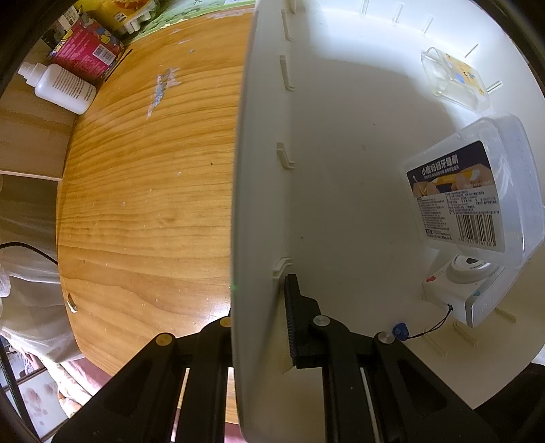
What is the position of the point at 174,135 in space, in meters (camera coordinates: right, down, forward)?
(-0.076, -0.072, 0.137)

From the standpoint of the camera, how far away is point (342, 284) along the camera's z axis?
12.5 cm

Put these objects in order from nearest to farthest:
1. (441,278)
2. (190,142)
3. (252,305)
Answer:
(252,305) → (441,278) → (190,142)

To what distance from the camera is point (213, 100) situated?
0.13 metres

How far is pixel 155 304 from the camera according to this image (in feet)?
0.47

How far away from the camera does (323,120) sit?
0.12 m

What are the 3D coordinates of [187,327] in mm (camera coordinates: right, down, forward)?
(-68, 79, 141)

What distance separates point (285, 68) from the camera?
0.333 feet

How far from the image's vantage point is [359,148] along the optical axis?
12.2cm

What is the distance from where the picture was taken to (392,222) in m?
0.12

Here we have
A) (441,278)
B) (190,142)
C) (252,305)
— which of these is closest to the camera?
(252,305)

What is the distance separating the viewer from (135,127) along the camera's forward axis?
0.465 feet

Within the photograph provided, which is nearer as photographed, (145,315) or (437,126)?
(437,126)

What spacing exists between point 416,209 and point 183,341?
14.9cm

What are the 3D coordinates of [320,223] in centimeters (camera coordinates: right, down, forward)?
(2.9, -0.3, 12.6)

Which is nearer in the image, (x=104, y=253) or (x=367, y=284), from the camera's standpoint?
(x=367, y=284)

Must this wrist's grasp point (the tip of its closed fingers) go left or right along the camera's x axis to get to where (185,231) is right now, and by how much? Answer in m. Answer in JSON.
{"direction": "left", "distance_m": 0.062}

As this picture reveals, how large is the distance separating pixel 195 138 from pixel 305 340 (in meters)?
0.14

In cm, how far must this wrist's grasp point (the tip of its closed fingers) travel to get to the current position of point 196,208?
7.2

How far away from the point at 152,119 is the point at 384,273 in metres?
0.22

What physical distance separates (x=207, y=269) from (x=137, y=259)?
0.07 meters

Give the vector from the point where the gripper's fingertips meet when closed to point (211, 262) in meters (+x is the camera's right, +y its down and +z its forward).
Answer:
(-0.043, -0.011, 0.007)

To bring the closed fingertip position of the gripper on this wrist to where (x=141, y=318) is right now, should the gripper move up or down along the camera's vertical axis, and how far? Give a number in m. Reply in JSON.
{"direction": "down", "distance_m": 0.045}

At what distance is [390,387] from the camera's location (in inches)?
1.68

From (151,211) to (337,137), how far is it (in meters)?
0.14

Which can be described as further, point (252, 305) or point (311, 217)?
point (311, 217)

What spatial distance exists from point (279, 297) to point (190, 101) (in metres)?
0.16
